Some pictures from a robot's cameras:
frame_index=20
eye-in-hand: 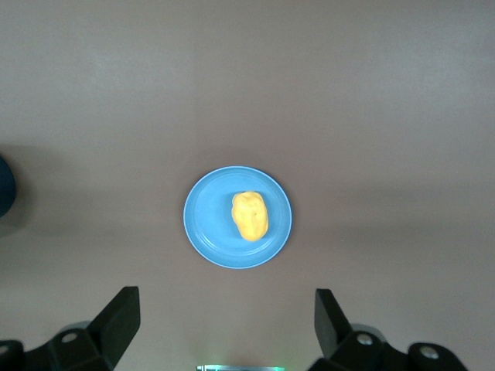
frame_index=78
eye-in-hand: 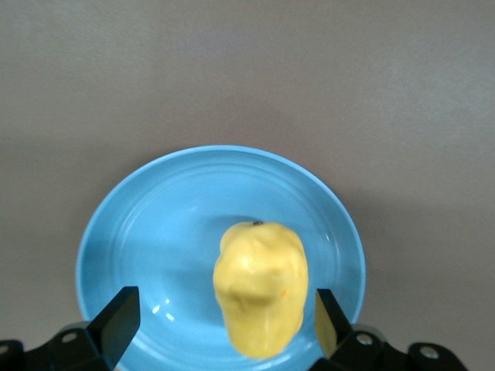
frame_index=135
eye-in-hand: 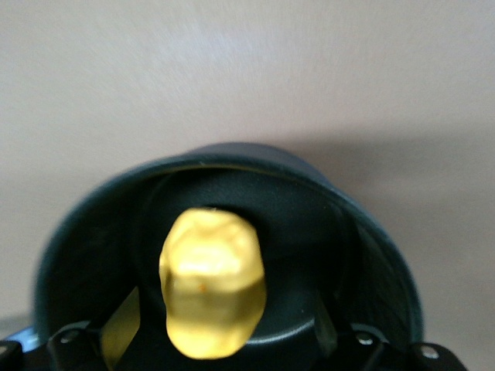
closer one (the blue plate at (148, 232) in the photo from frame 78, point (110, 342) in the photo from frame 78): point (110, 342) in the photo from frame 78
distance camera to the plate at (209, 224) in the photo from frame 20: 56.6 centimetres
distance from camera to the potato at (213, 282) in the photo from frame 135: 15.3 centimetres
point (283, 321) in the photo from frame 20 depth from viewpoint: 61.4 centimetres
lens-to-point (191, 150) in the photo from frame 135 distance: 19.1 centimetres
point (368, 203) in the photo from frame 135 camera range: 19.4 centimetres
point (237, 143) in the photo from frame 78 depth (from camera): 20.8 centimetres
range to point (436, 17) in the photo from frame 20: 48.3 centimetres
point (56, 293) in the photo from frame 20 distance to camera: 61.8 centimetres
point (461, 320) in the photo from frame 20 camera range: 60.1 centimetres
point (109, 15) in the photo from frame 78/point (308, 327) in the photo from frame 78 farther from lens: point (308, 327) in the photo from frame 78
